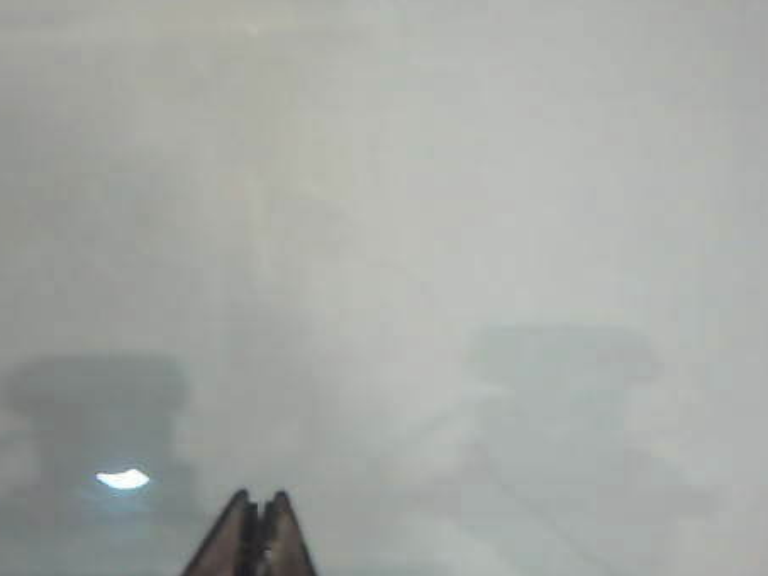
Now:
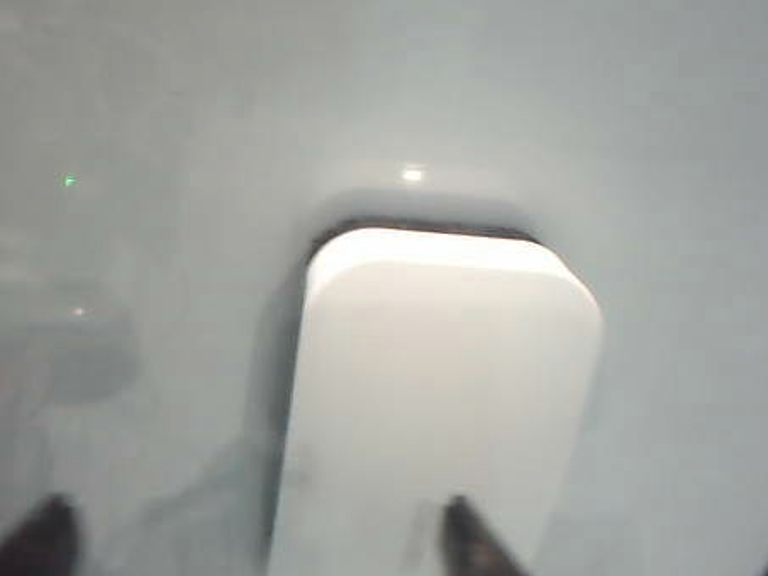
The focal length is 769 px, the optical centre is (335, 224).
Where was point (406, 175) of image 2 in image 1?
out of view
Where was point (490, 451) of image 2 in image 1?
out of view
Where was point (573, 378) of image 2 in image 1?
out of view
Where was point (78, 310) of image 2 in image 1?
out of view
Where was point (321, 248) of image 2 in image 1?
out of view
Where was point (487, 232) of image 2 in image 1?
out of view
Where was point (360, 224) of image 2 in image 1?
out of view
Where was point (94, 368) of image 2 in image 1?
out of view
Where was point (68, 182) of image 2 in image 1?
out of view
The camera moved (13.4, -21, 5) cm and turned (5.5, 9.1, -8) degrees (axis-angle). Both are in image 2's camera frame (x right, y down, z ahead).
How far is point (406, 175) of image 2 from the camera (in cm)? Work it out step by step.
In image 1: out of view, so can't triangulate
Depth by eye ≈ 16.4 cm
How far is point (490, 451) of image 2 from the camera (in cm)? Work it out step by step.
In image 1: out of view, so can't triangulate
Depth by eye ≈ 16.9 cm
